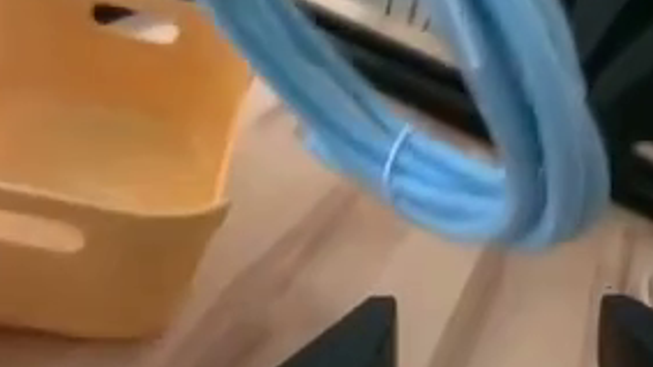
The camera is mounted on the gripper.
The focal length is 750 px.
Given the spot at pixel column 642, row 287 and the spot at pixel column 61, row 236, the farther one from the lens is the spot at pixel column 642, row 287.
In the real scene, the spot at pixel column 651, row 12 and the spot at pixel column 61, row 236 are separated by 21.1 centimeters, point to point.
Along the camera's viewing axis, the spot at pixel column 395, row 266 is 41.6 centimeters out.
